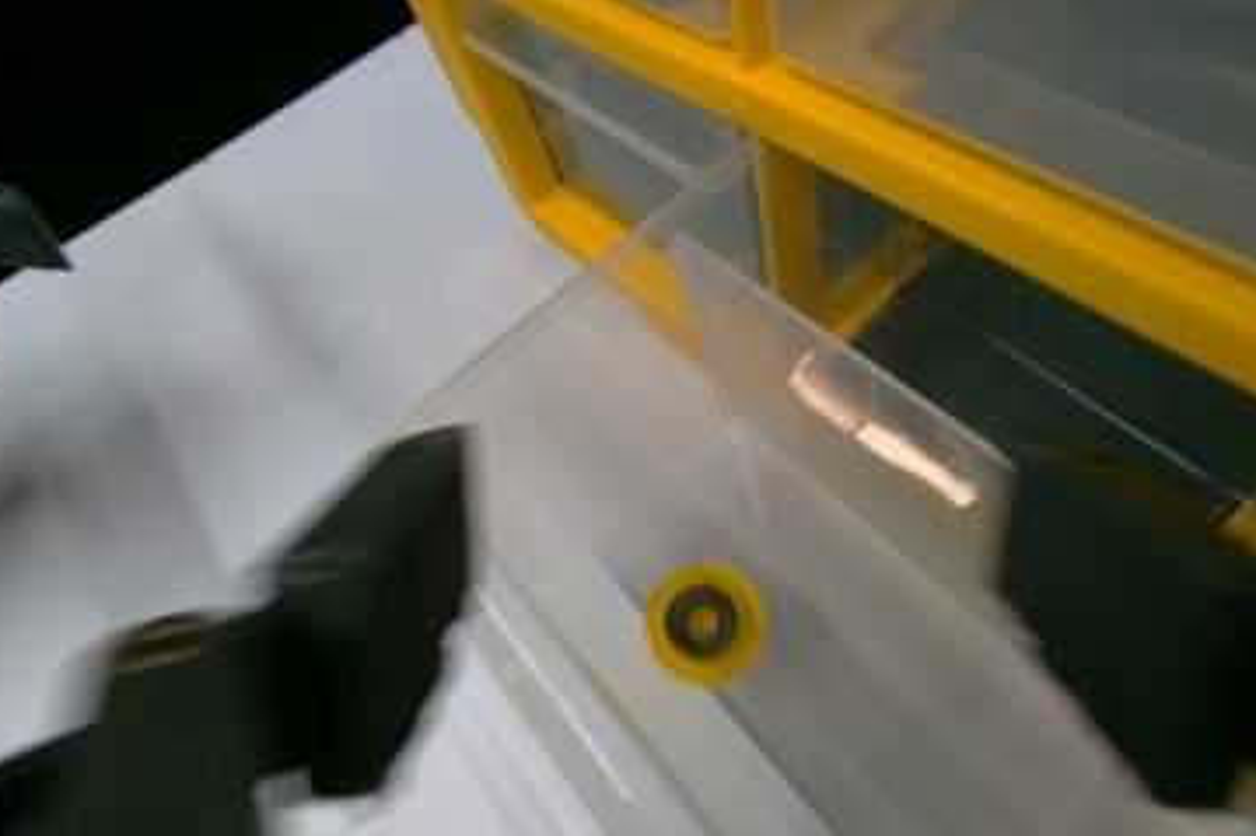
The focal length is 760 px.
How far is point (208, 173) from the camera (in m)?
0.395
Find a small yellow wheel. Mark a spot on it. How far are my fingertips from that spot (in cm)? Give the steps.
Where the fingertips would meet: pixel (720, 460), depth ≈ 11.2 cm
Small yellow wheel: pixel (704, 613), depth ≈ 18.5 cm
Forward = object depth - fingertip depth = 18.5 - 11.2 = 7.3 cm
Right of the fingertips ≈ 0.2 cm
Down from the fingertips ≈ 4.2 cm
Total distance = √(forward² + right² + down²) = √(7.3² + 0.2² + 4.2²) = 8.4 cm
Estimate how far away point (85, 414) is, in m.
0.320
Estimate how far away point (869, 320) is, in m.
0.230
